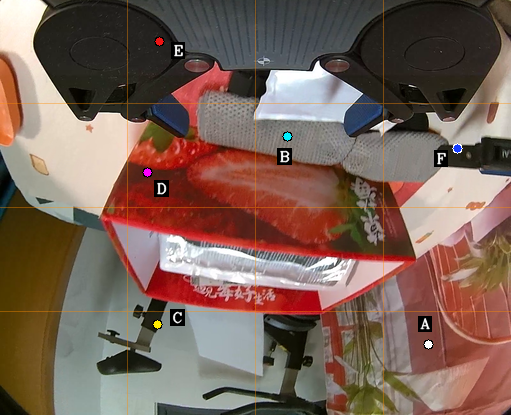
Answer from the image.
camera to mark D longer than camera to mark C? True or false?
False
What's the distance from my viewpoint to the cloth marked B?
8.7 inches
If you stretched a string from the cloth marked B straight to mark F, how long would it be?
6.4 inches
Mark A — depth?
15.5 inches
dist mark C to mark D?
31.1 inches
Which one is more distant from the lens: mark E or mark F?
Mark F
